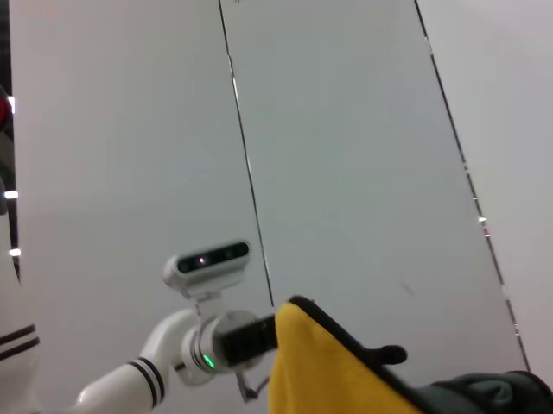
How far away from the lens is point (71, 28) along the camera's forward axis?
995 mm

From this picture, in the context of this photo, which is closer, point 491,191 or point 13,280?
point 13,280

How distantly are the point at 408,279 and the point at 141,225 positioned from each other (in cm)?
45.9

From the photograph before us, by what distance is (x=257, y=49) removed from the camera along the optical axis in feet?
3.338

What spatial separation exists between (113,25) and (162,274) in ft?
1.630

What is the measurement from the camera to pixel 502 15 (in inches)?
32.43

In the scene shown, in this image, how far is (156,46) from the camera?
100.0cm

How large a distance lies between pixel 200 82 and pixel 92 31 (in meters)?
0.228

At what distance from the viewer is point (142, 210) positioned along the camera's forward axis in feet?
2.926

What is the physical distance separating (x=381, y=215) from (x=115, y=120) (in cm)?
50.4

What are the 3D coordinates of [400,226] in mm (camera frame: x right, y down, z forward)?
(207, 32, 916)

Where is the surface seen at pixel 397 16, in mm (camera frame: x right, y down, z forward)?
(232, -386, 1060)

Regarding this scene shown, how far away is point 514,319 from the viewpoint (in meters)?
0.871

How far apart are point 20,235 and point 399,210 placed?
0.638 meters

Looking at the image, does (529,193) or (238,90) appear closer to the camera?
(529,193)

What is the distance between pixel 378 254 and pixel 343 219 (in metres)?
0.085

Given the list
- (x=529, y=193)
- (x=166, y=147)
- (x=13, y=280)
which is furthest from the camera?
(x=166, y=147)

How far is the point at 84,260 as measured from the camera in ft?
2.799

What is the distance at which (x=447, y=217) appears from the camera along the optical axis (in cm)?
92.5

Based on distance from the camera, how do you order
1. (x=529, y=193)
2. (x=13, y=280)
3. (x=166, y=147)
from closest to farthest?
1. (x=13, y=280)
2. (x=529, y=193)
3. (x=166, y=147)

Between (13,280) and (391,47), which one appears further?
(391,47)

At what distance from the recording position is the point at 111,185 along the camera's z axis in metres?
0.902

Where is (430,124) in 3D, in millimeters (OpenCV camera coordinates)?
(279, -157, 986)
